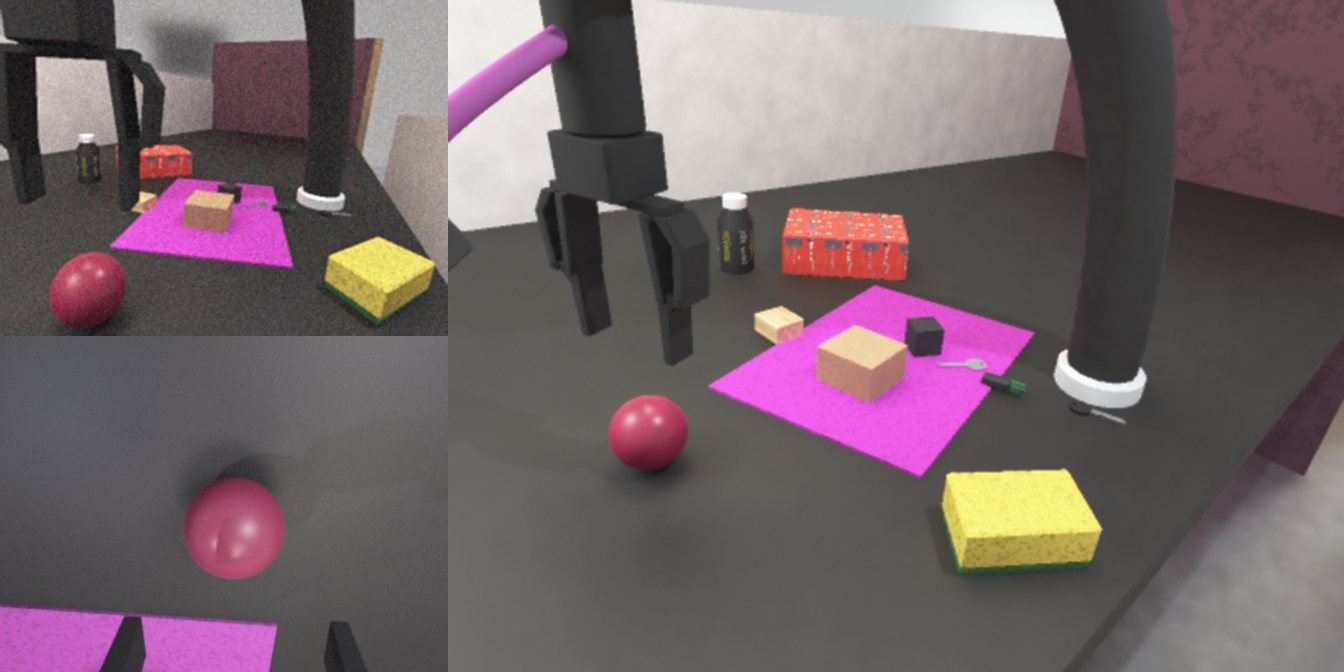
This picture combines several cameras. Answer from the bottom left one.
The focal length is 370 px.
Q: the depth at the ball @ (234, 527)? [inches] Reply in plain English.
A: I'd say 7.2 inches.
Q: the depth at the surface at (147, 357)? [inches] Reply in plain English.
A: I'd say 7.7 inches.
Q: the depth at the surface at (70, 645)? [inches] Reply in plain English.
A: I'd say 12.0 inches.
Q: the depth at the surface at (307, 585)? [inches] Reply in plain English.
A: I'd say 10.5 inches.
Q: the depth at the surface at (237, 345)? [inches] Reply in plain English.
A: I'd say 7.5 inches.
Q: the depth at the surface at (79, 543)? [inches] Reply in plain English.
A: I'd say 10.1 inches.
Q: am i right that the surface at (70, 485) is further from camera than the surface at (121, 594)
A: No
